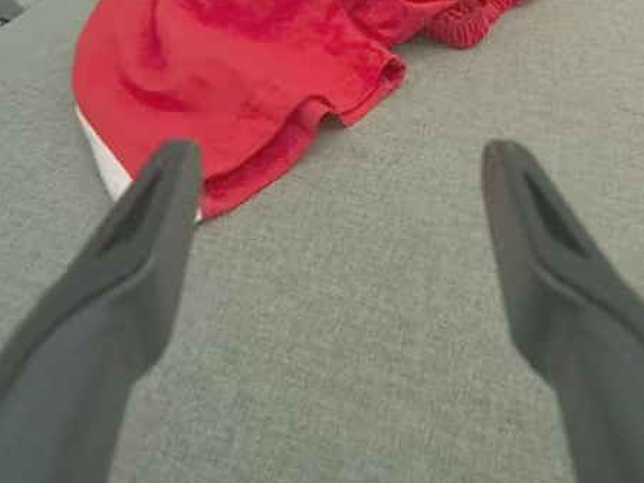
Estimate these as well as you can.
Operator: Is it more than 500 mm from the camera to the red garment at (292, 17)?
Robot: nope
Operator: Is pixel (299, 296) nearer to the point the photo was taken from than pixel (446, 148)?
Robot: yep
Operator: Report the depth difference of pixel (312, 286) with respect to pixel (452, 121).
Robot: -54 mm
